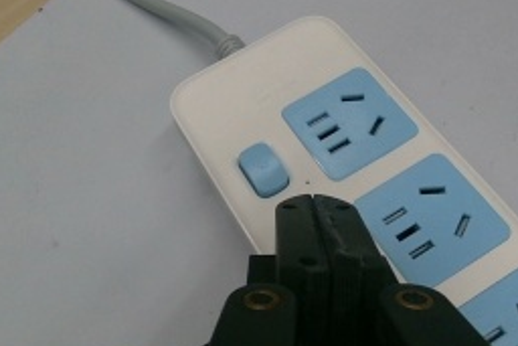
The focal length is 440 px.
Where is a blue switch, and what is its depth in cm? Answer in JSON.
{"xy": [262, 166], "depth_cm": 14.1}
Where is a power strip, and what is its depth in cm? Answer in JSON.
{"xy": [300, 122], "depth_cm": 14.9}
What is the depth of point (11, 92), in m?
0.207
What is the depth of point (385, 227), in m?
0.131
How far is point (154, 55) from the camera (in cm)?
20.9
